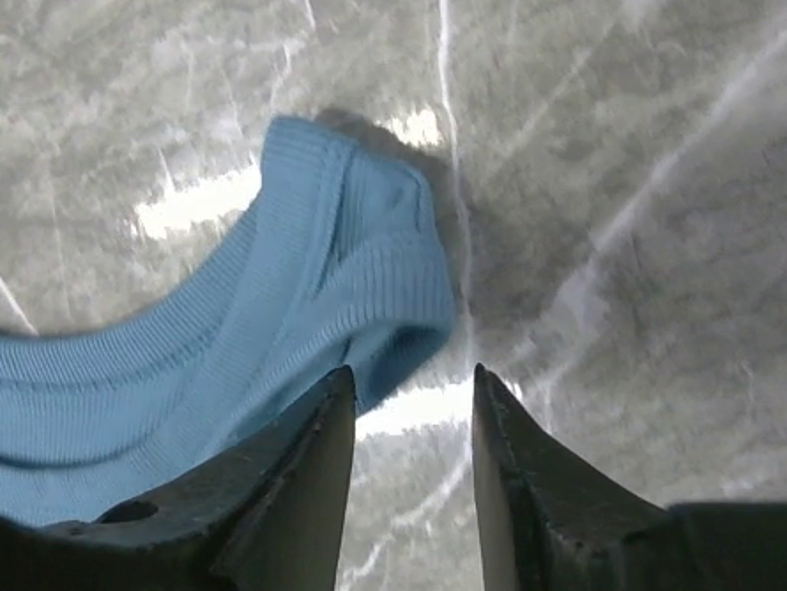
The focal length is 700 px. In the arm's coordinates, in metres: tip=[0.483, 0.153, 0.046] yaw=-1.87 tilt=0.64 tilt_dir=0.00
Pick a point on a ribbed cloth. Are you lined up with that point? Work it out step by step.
Ribbed cloth: at (328, 276)
Where the gripper would land if it went straight down: (430, 357)
Offset right in the picture ≈ -0.025 m
Offset up in the picture ≈ 0.019 m
Picture right, in the arm's axes = (cos(yaw), sin(yaw)) = (cos(-1.87), sin(-1.87)) = (-0.295, -0.956)
Picture up, in the arm's axes = (-sin(yaw), cos(yaw)) = (0.956, -0.295)
Move = offset right · picture right + offset up · picture up = -0.025 · (-0.295, -0.956) + 0.019 · (0.956, -0.295) = (0.026, 0.018) m
Goal = tip + move = (0.483, 0.153) + (0.026, 0.018) = (0.509, 0.171) m
Distance to move = √(0.026² + 0.018²) = 0.032 m
Lined up (within 0.02 m)? 0.032 ≥ 0.02, so no
